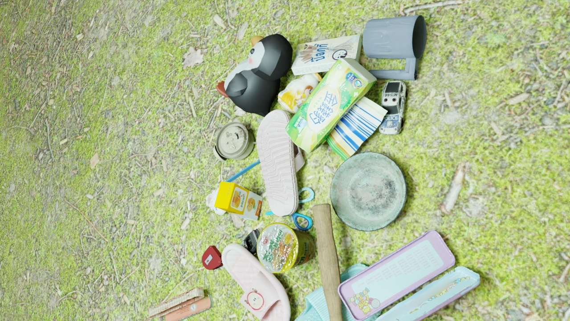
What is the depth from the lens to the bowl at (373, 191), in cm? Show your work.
Edges: (368, 151), (368, 231)
Real size parallel to the image plane: about 15.9 cm
Size in pixels = 231 - 151 = 80 px
Focal length: about 410 px
Depth = focal length * real size / size in pixels = 410 * 15.9 / 80 = 81.5 cm
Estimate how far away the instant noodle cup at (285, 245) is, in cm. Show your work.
Edges: (256, 247), (315, 247)
Real size parallel to the image plane: about 12.3 cm
Size in pixels = 315 - 256 = 59 px
Depth = focal length * real size / size in pixels = 410 * 12.3 / 59 = 85.5 cm
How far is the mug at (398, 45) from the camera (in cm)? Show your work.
Edges: (394, 17), (394, 79)
Real size parallel to the image plane: about 12.5 cm
Size in pixels = 79 - 17 = 62 px
Depth = focal length * real size / size in pixels = 410 * 12.5 / 62 = 82.7 cm
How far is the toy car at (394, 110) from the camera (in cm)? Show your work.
Edges: (395, 80), (389, 134)
Real size parallel to the image plane: about 11.0 cm
Size in pixels = sqrt((395 - 389)^2 + (134 - 80)^2) = 54 px
Depth = focal length * real size / size in pixels = 410 * 11.0 / 54 = 83.5 cm
